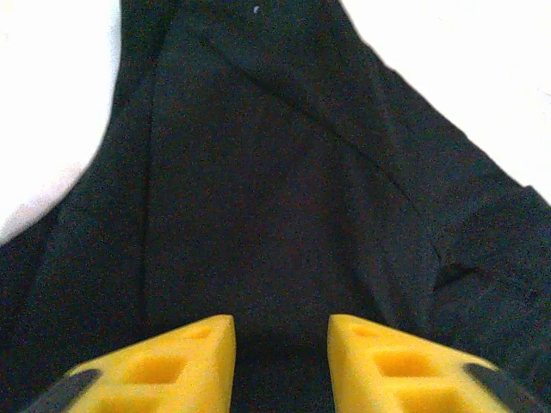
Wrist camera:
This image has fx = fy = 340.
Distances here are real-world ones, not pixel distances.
As the crow flies, the point at (495, 181) to the point at (102, 182) is 350 mm.
The distance from the camera to the dark cloth @ (257, 172) is 190 mm.
Measured point to point, the point at (428, 336) and the dark cloth @ (257, 172) are 199 mm apart.
The point at (249, 203) lies at roughly 187 mm from the camera.
From the viewpoint of this photo, the point at (30, 389) is 135 mm away.
The z-distance from the camera to the point at (428, 336) is 271 mm.
In this photo, of the point at (147, 310) and the point at (495, 181), the one closer to the camera is the point at (147, 310).
In this image, the depth of the point at (37, 147) is roughly 140 mm.
